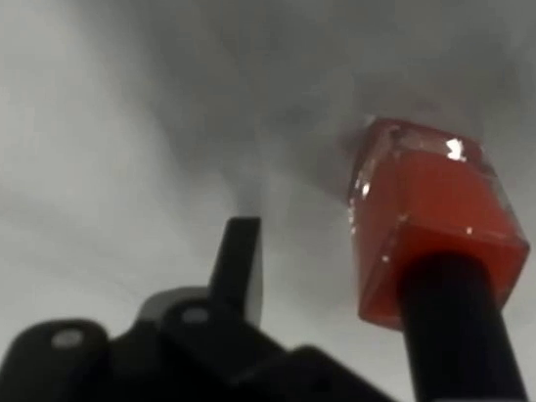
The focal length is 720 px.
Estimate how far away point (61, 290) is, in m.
0.19
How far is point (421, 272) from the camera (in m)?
0.13
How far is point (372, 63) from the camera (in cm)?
16.2
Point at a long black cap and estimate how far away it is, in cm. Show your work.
Location: (459, 335)
Endpoints: (406, 344), (504, 324)
Size in pixels = sqrt((504 - 406)**2 + (344 - 324)**2) = 100 px
Physical size ~ 1.7 cm
Distance from the camera = focal length * physical size / size in pixels = 720 * 1.7 / 100 = 12.2 cm
